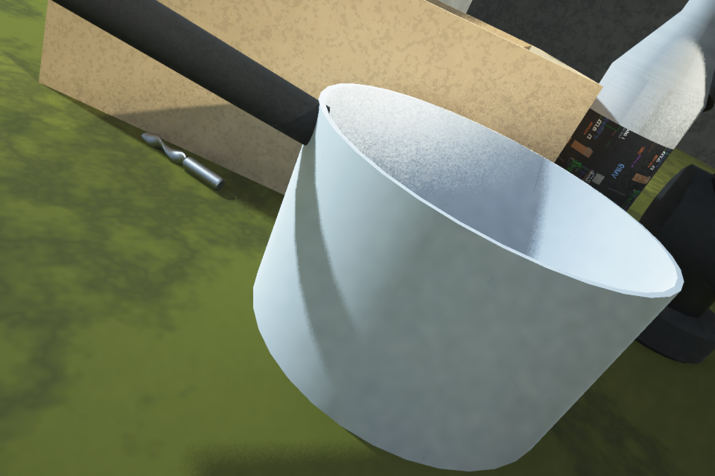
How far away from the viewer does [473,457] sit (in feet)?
0.78

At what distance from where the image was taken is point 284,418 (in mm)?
226

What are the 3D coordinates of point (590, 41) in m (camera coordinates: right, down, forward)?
(1.352, -1.144, 2.969)

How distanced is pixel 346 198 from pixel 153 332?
112 millimetres

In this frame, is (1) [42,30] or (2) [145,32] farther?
(1) [42,30]

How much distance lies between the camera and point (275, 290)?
0.828ft

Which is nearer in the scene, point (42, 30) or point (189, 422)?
point (189, 422)

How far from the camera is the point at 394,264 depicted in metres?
0.20

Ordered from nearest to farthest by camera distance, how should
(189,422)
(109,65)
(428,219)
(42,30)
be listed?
1. (428,219)
2. (189,422)
3. (109,65)
4. (42,30)

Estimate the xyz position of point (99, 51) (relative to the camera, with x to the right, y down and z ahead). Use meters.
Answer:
(-0.192, -0.139, 0.381)

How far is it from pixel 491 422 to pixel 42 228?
0.24 metres

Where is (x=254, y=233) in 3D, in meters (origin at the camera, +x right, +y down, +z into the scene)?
(-0.069, -0.003, 0.343)

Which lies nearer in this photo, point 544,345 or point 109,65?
point 544,345

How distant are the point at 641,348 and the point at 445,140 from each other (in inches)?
10.06

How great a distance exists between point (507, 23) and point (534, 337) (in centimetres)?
360.2

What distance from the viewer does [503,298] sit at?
0.617 ft

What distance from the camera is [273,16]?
35.1cm

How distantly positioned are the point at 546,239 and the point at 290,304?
197 mm

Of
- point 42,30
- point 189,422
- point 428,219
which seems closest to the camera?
point 428,219

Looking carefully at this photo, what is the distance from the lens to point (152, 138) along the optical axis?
0.38 metres

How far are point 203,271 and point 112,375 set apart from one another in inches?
3.47

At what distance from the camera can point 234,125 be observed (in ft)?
1.28

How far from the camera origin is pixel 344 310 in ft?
0.71
